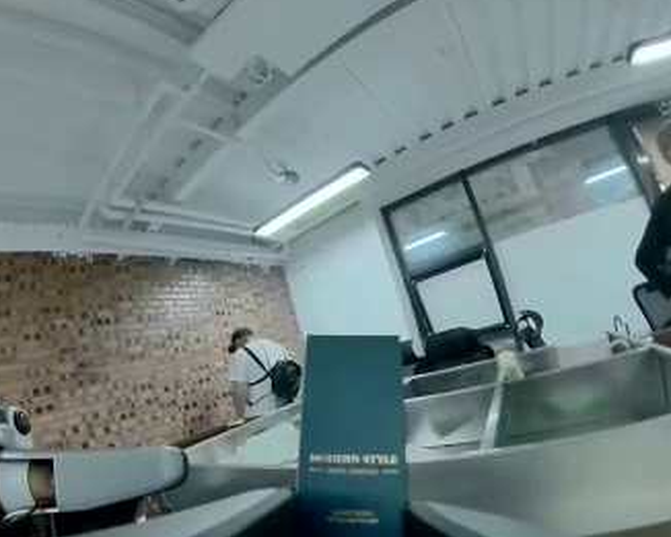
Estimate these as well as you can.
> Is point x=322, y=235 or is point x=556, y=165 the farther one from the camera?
It's point x=322, y=235.
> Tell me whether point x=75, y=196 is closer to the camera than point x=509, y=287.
yes
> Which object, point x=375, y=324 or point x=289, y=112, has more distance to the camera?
Point x=375, y=324 is more distant.
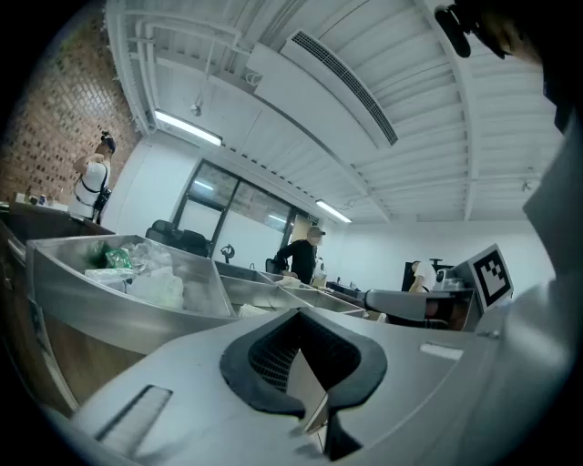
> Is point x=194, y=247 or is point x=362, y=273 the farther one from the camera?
It's point x=362, y=273.
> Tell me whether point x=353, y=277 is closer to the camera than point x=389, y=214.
no
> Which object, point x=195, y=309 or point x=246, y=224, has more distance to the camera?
Point x=246, y=224 is more distant.
